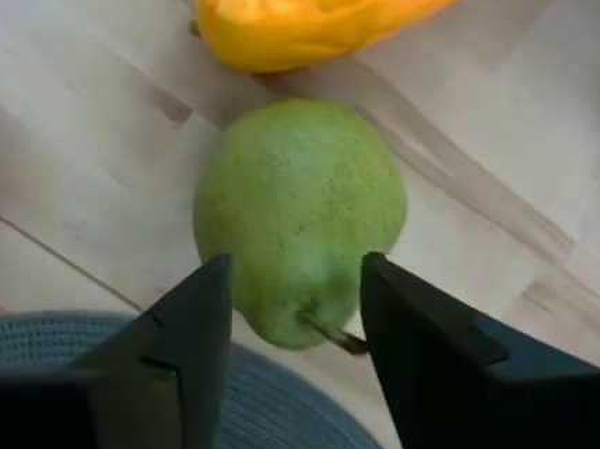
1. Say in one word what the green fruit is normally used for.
Eating
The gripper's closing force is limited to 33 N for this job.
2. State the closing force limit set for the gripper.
33 N
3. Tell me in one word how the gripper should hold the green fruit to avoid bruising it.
Gently
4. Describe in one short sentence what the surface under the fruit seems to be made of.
It seems to be made of light-coloured wood.
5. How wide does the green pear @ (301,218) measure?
6.6 centimetres
